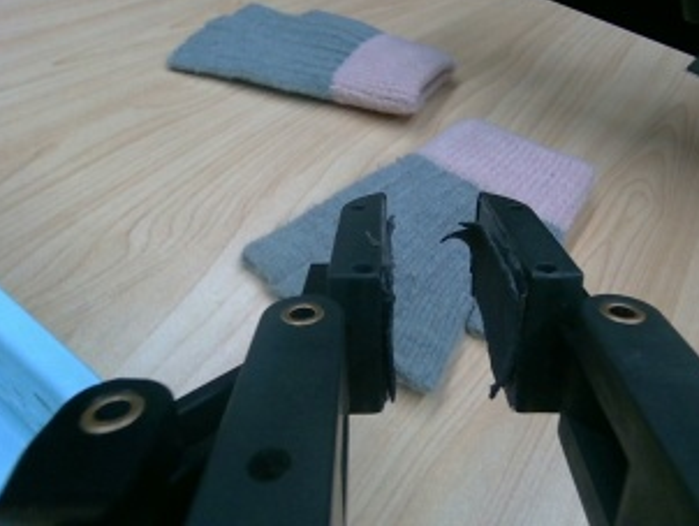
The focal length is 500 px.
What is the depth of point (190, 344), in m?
0.171
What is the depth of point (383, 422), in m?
0.163
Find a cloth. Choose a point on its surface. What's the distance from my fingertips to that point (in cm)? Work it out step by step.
Where the fingertips would meet: pixel (443, 276), depth ~ 11.2 cm
Cloth: pixel (313, 54), depth ~ 29.6 cm
Ahead = object depth - fingertip depth = 29.6 - 11.2 = 18.4 cm
Right of the fingertips ~ -5.9 cm
Down from the fingertips ~ -12.1 cm
Total distance = sqrt(ahead**2 + right**2 + down**2) = sqrt(18.4**2 + (-5.9)**2 + (-12.1)**2) = 22.8 cm
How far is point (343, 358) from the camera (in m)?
0.068
